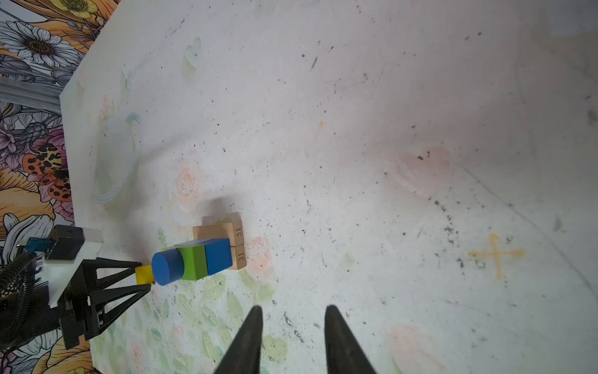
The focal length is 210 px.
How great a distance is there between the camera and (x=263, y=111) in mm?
219

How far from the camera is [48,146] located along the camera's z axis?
582mm

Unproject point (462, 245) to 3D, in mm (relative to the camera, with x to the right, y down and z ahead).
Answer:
(113, 29, 140)

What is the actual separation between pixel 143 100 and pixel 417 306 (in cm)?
44.9

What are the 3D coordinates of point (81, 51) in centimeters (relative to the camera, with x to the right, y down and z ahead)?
(-48.1, -31.2, 47.7)

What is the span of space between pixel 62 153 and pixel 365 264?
0.859 m

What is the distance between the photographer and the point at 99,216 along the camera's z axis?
477mm

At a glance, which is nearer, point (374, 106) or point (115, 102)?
point (374, 106)

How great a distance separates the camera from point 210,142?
26.5 centimetres

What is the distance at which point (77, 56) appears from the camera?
48.8 cm

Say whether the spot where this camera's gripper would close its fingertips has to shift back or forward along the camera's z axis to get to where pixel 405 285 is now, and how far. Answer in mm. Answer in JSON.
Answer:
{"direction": "forward", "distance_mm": 65}

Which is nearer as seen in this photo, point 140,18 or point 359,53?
point 359,53

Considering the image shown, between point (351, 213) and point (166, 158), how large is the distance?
287mm

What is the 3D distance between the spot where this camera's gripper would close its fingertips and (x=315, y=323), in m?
0.126

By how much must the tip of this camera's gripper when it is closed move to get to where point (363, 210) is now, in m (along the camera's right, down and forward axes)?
(0.059, -0.041, 0.077)

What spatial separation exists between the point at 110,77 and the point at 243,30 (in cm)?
35.0

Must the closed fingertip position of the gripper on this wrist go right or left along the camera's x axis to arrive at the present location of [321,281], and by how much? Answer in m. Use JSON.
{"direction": "right", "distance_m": 0.028}

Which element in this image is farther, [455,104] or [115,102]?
[115,102]

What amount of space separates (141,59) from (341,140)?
0.370m

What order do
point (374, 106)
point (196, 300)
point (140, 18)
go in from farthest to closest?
point (140, 18), point (196, 300), point (374, 106)

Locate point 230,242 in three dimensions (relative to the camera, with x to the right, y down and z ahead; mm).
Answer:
(-71, 47, 235)

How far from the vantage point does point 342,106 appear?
0.576 ft

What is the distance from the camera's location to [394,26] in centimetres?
15.3

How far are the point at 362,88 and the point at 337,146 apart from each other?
45 millimetres

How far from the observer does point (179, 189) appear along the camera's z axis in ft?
1.003

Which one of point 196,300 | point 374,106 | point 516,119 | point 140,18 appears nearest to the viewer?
point 516,119

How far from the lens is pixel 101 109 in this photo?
43.4 cm
